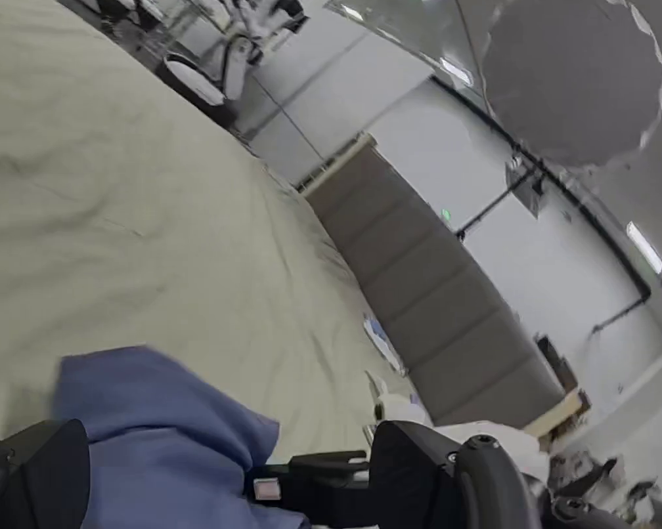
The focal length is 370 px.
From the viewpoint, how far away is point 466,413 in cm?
95.8

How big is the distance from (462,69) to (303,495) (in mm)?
9855

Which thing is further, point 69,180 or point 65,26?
point 65,26

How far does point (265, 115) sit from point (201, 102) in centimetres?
140.7

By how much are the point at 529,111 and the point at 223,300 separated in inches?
60.80

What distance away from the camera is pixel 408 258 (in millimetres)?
1208

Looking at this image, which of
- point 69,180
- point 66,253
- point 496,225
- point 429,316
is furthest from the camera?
point 496,225

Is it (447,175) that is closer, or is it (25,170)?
(25,170)

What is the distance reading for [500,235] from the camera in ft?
23.402

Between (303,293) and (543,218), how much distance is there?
7.580 meters

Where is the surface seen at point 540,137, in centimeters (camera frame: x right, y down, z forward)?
(90.2, -50.4, 138.4)

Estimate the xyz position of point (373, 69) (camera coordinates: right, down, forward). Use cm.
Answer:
(46.8, -175.3, 314.6)

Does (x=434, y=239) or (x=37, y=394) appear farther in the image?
(x=434, y=239)

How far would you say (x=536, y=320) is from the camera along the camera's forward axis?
21.185 feet

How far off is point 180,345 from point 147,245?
11.9 cm

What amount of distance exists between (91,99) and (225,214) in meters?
0.293

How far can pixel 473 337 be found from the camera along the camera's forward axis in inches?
40.63

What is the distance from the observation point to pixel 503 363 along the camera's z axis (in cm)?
96.8

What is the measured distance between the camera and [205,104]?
2.375m

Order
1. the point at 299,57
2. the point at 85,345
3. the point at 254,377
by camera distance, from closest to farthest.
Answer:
the point at 85,345 → the point at 254,377 → the point at 299,57

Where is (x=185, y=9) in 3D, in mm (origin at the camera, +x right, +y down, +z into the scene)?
(-1537, -3073, 3518)

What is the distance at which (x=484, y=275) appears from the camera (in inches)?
42.74

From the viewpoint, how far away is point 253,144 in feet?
11.867
